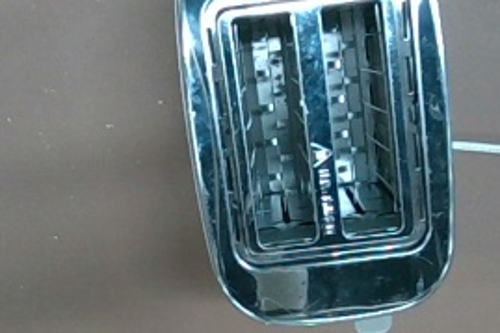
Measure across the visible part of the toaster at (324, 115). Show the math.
True size ~ 15.3 cm
Edges: (188, 131), (446, 102)
Size in the image = sqrt((446 - 188)**2 + (131 - 102)**2) = 260 px
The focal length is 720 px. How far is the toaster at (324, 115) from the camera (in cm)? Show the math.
Depth = focal length * true size / size in the image = 720 * 15.3 / 260 = 42.4 cm
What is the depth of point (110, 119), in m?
0.608
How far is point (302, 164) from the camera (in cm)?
46.3
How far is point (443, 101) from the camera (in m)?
0.421
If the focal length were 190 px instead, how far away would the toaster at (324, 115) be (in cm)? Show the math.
Depth = focal length * true size / size in the image = 190 * 15.3 / 260 = 11.2 cm
